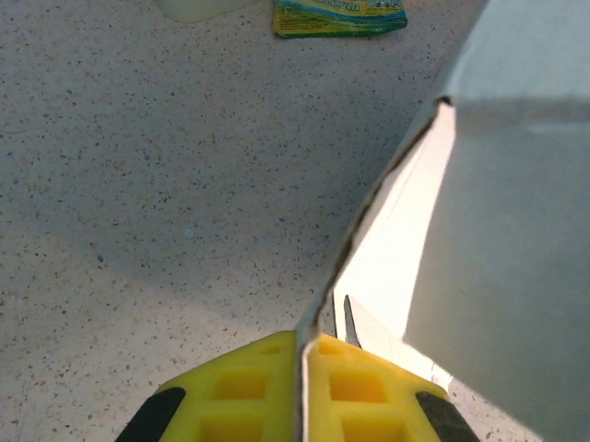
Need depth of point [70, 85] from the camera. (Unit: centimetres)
I'd say 29.0 cm.
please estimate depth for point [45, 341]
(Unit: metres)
Close to 0.234 m.
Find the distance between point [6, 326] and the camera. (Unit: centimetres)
23.2 cm from the camera.
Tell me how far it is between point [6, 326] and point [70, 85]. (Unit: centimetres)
I get 18.9 cm.
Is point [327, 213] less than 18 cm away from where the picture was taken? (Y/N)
N
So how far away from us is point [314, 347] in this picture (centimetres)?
8.0 cm or so.
